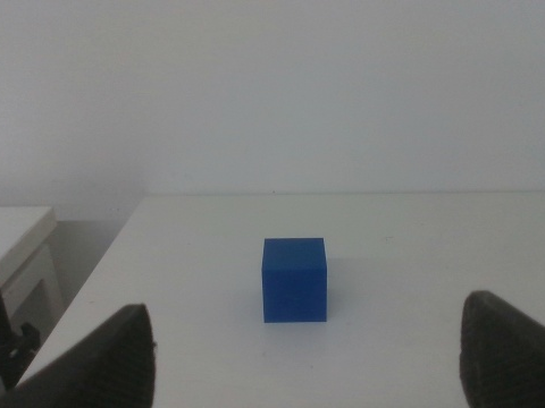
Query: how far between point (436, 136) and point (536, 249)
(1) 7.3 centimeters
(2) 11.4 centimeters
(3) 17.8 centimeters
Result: 3
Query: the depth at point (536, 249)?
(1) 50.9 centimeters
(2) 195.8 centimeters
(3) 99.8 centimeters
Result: 1
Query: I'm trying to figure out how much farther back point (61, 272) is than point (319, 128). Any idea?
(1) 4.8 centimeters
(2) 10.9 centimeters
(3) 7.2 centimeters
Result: 2
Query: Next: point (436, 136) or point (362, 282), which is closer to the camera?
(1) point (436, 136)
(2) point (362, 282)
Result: 2
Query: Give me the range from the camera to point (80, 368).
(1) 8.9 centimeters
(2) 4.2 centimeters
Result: 1
